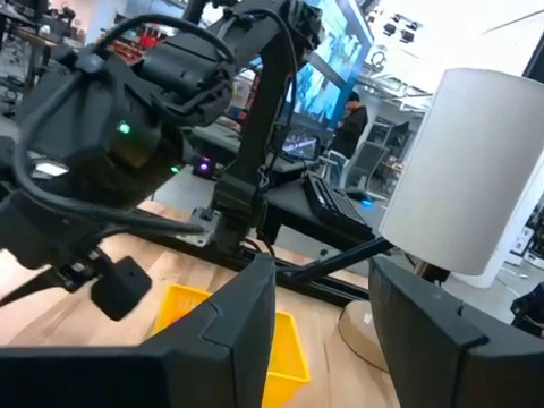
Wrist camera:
fingertips to the white lampshade at 477,170 under 30 cm?
Nope
